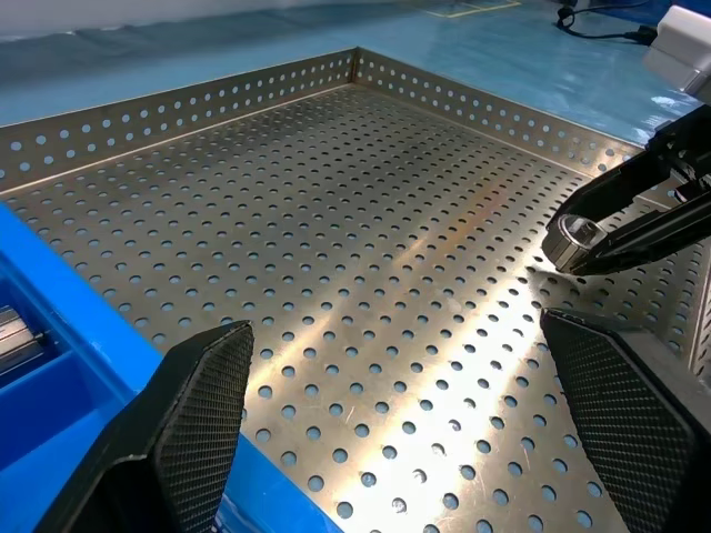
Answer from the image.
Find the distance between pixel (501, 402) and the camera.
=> 209 mm
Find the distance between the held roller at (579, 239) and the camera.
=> 256 mm
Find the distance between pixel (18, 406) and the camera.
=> 149 mm
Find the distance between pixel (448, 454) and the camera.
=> 186 mm
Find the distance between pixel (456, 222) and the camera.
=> 312 mm
